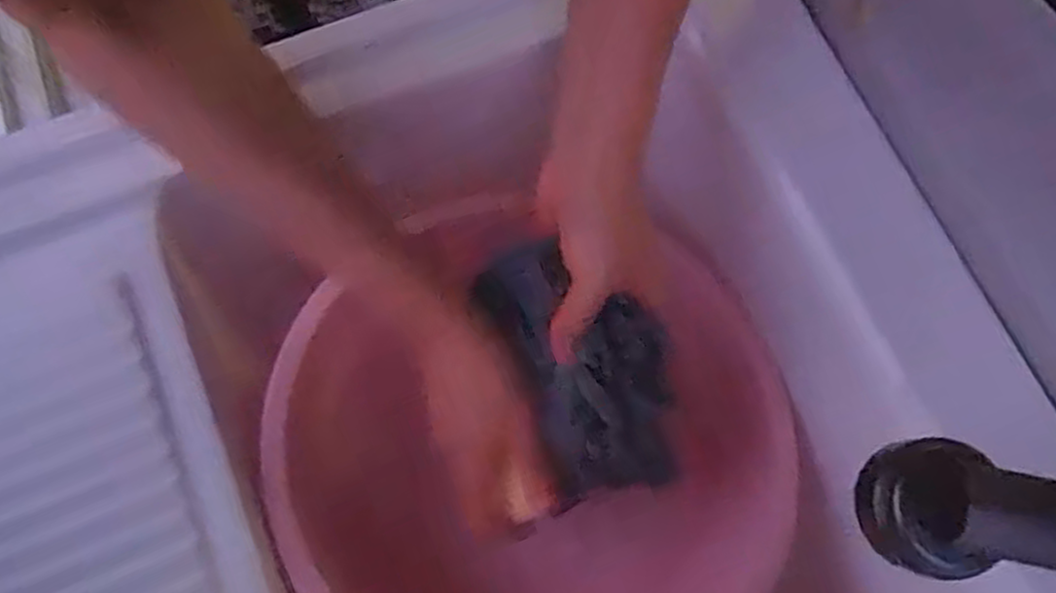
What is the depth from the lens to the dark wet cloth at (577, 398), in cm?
41.1
